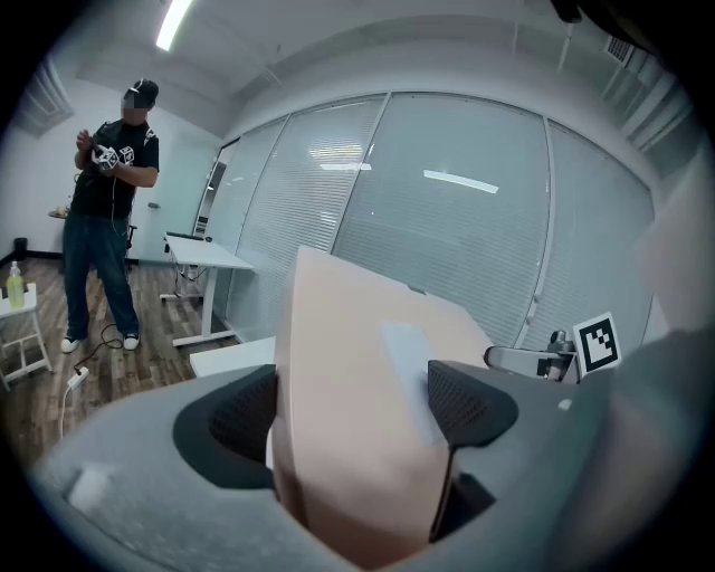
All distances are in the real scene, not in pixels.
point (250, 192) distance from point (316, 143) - 82.9 centimeters
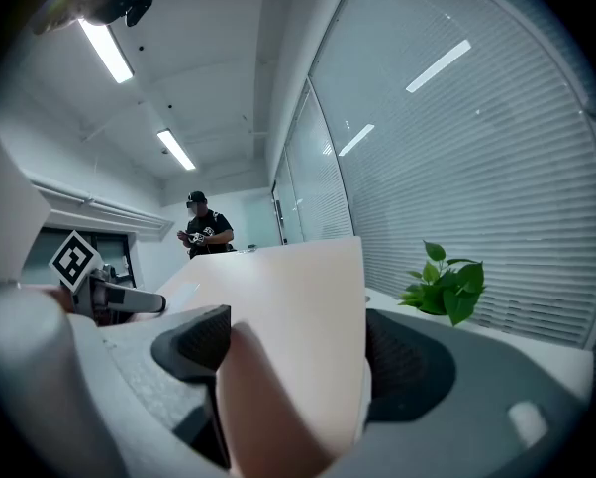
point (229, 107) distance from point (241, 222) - 261.0 centimeters
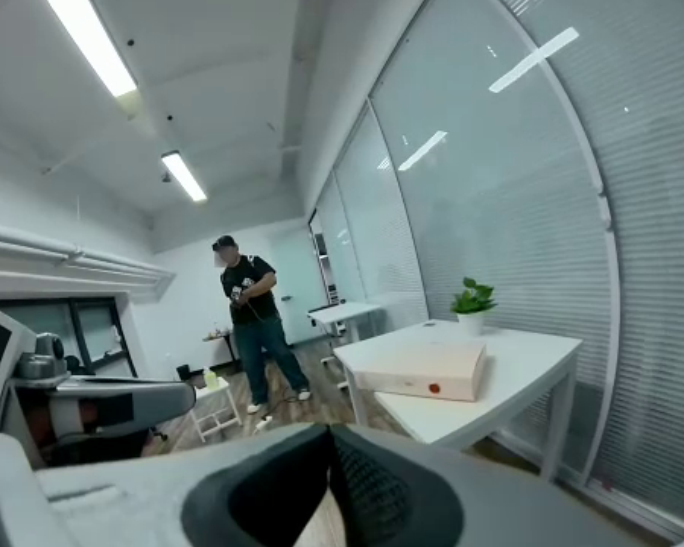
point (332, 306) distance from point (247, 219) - 261.7 centimeters
